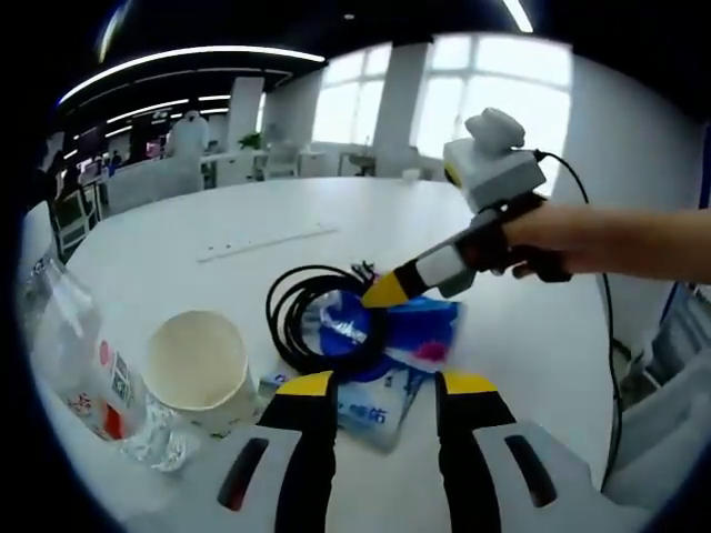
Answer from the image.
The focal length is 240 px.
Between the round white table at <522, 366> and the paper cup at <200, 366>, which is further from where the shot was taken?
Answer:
The round white table.
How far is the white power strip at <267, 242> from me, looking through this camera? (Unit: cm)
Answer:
37.7 centimeters.
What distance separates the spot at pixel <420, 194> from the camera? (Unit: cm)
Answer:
99.2 centimeters.
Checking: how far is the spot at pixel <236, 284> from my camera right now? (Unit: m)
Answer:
0.264 meters.
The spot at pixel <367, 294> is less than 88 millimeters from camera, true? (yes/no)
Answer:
No.
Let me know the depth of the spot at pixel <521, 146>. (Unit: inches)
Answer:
5.3 inches.
